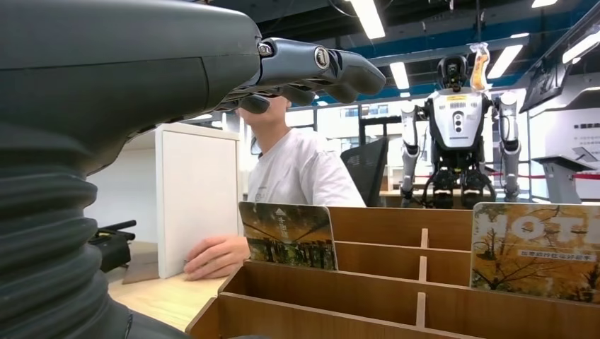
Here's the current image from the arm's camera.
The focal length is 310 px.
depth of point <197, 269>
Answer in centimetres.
44.1
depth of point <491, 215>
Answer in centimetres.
11.2
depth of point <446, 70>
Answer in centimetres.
180.0
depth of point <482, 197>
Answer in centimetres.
170.2
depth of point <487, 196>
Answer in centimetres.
170.5
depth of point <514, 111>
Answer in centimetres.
162.7
